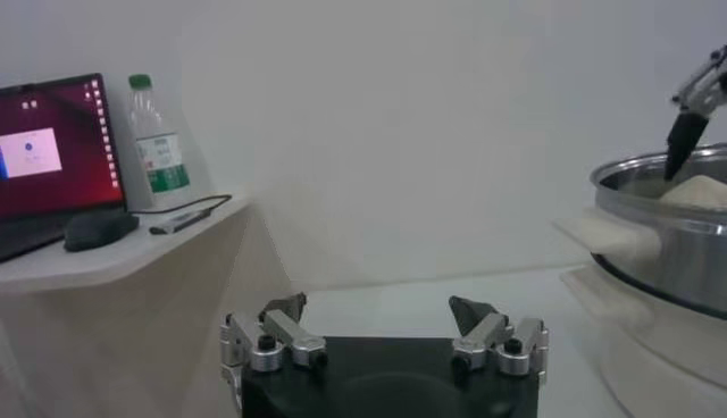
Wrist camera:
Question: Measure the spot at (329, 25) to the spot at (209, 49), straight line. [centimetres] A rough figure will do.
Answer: 22 centimetres

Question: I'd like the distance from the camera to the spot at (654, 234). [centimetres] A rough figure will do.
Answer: 28 centimetres

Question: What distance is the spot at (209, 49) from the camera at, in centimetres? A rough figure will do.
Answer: 66 centimetres

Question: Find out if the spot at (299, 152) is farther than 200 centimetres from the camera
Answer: no

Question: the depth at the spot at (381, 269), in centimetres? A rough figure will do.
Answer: 71 centimetres

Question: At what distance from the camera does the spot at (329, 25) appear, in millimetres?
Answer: 623 millimetres

